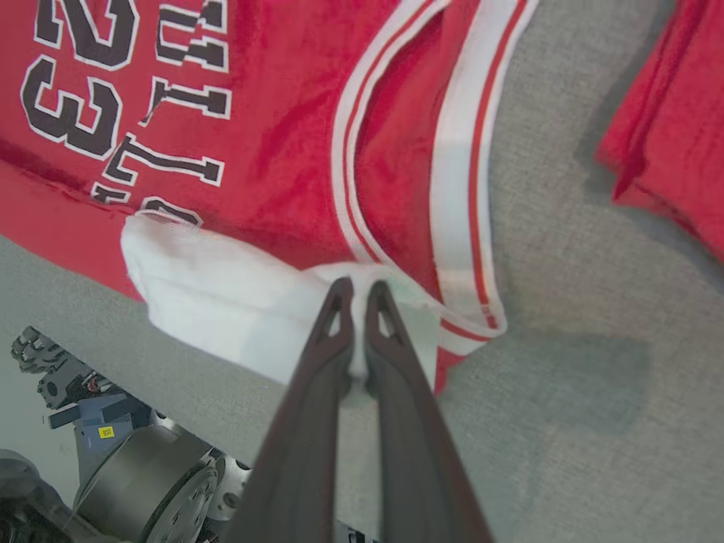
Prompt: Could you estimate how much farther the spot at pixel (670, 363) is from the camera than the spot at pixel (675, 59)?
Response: 0.043 m.

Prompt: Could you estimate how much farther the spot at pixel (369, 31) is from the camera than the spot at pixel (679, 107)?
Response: 0.043 m.

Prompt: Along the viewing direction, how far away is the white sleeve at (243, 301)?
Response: 0.146 m.

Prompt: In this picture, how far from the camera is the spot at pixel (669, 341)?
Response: 0.147 m.

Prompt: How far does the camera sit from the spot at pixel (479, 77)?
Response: 0.141 m.

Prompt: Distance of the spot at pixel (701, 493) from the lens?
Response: 0.157 m.

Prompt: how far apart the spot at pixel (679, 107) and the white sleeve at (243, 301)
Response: 0.157 m.

